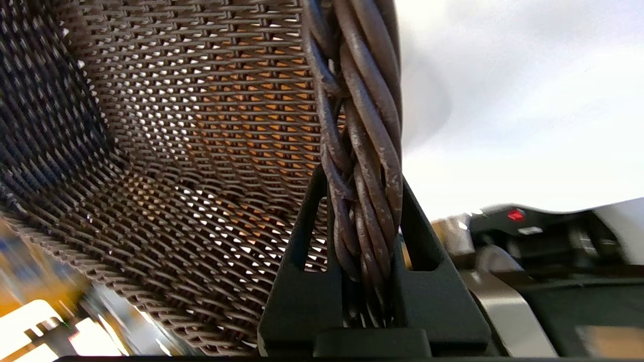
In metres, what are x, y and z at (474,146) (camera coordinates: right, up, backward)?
(0.166, 0.041, -0.355)

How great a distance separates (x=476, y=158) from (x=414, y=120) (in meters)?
0.08

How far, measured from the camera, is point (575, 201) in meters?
0.31

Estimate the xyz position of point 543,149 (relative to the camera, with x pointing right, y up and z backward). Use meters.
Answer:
(0.215, 0.032, -0.313)

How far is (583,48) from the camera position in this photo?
269mm

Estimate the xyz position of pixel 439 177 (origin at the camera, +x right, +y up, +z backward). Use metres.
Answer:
(0.143, 0.007, -0.395)

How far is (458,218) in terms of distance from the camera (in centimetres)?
39.5

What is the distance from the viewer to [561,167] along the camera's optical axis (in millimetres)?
309

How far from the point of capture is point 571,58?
27.5 centimetres

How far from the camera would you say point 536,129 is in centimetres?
31.1

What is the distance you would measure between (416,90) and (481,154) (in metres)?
0.10

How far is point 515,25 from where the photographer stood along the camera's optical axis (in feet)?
0.96

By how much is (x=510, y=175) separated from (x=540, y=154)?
3.5 cm

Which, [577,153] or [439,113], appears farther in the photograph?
[439,113]

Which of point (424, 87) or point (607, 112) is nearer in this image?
point (607, 112)

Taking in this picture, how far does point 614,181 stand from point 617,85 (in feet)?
0.27

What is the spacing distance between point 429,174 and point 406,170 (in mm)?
32

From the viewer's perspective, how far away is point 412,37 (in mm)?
355

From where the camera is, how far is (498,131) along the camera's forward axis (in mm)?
334

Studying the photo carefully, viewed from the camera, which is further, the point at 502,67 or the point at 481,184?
the point at 481,184

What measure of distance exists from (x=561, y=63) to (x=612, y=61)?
3.3 cm
